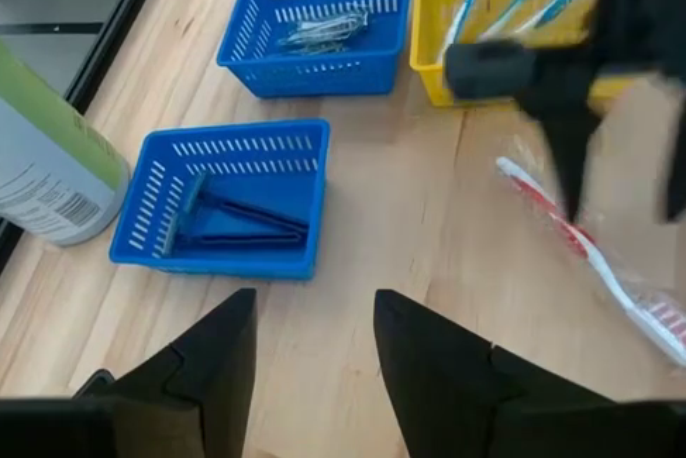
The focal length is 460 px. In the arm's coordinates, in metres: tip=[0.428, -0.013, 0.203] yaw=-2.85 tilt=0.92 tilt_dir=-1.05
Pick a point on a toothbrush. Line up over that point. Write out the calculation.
Toothbrush: pixel (669, 327)
Spot straight below the gripper: (389, 430)
Gap right in the image ≈ 0.162 m
Gap up in the image ≈ 0.046 m
Image right, in the arm's axes = (cos(yaw), sin(yaw)) = (cos(-2.85), sin(-2.85)) = (-0.958, -0.287)
Image up, in the arm's axes = (-sin(yaw), cos(yaw)) = (0.287, -0.958)
Move = gap right × image right + gap up × image up = 0.162 × (-0.958, -0.287) + 0.046 × (0.287, -0.958) = (-0.142, -0.091) m
Target = tip + move = (0.428, -0.013) + (-0.142, -0.091) = (0.286, -0.104) m
Distance to move = √((-0.142)² + (-0.091)²) = 0.169 m
Already lined up (within 0.02 m)? 0.169 ≥ 0.02, so no
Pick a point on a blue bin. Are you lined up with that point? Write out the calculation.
Blue bin: pixel (262, 159)
Spot straight below the gripper: (389, 430)
Gap right in the image ≈ -0.072 m
Gap up in the image ≈ 0.198 m
Image right, in the arm's axes = (cos(yaw), sin(yaw)) = (cos(-2.85), sin(-2.85)) = (-0.958, -0.287)
Image up, in the arm's axes = (-sin(yaw), cos(yaw)) = (0.287, -0.958)
Move = gap right × image right + gap up × image up = -0.072 × (-0.958, -0.287) + 0.198 × (0.287, -0.958) = (0.126, -0.169) m
Target = tip + move = (0.428, -0.013) + (0.126, -0.169) = (0.554, -0.182) m
Distance to move = √(0.126² + (-0.169)²) = 0.211 m
Lined up (within 0.02 m)? 0.211 ≥ 0.02, so no
